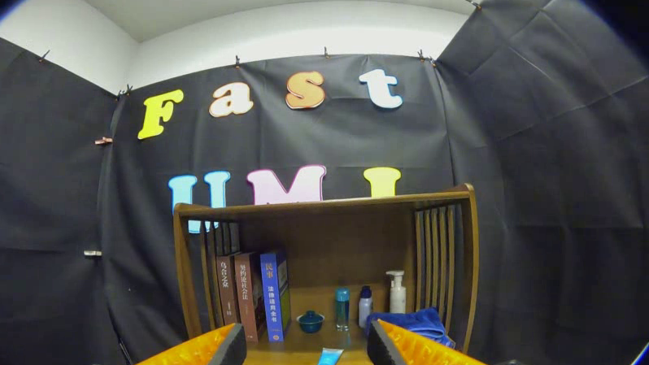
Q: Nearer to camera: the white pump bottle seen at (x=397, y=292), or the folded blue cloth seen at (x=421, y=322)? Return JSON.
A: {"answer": "folded blue cloth"}
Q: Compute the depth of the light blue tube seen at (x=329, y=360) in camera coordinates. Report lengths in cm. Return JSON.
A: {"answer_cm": 42.5}
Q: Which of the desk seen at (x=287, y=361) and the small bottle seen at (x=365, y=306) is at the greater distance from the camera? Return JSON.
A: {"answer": "small bottle"}
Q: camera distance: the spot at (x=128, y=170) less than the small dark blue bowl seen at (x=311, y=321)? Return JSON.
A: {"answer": false}
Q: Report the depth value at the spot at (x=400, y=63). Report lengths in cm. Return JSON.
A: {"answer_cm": 149.3}
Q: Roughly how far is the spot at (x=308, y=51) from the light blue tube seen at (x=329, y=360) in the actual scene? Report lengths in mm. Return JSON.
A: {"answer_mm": 1858}
